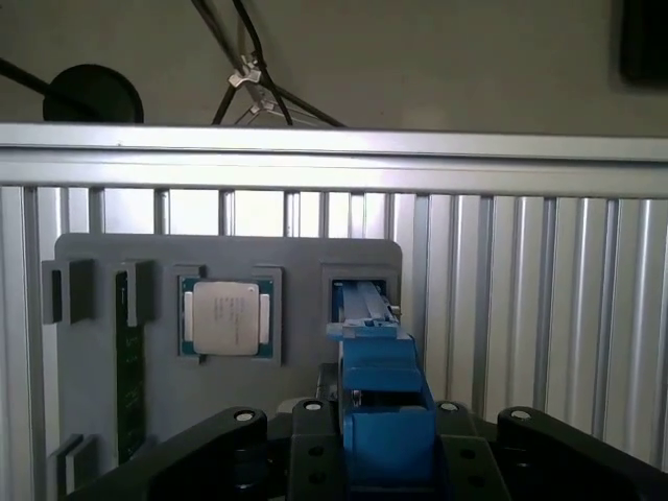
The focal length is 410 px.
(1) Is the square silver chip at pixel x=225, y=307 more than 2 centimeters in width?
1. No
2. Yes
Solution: 2. Yes
